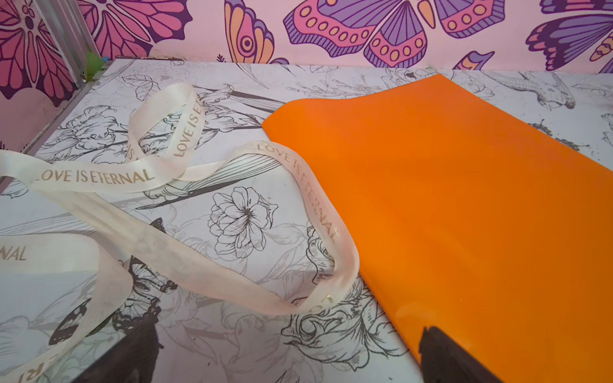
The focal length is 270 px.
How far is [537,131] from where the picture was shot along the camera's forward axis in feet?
1.056

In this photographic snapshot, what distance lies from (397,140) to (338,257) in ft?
0.506

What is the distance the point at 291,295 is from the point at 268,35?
352 millimetres

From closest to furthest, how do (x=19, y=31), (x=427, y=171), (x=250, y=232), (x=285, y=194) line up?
(x=250, y=232) → (x=285, y=194) → (x=427, y=171) → (x=19, y=31)

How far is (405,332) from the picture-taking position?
0.556 feet

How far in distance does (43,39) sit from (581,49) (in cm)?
77.2

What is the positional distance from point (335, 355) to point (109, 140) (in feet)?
0.890

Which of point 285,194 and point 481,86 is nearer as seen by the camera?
point 285,194

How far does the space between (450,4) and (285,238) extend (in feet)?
1.280

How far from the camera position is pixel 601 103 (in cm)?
37.7

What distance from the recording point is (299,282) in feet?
0.611

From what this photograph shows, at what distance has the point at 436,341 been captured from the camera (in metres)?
0.089

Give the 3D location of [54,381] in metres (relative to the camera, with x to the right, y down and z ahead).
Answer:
(-0.136, 0.096, 0.137)

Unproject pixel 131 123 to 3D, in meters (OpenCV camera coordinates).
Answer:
(-0.167, -0.060, 0.245)

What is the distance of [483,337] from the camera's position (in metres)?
0.175

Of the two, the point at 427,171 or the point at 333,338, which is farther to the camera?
the point at 427,171

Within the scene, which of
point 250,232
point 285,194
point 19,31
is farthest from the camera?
point 19,31

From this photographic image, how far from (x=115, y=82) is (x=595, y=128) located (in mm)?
577

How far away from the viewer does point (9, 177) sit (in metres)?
0.216

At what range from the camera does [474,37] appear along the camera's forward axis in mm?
419

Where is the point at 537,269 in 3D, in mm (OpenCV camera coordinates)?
(165, 53, 209)

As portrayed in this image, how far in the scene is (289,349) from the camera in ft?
0.525
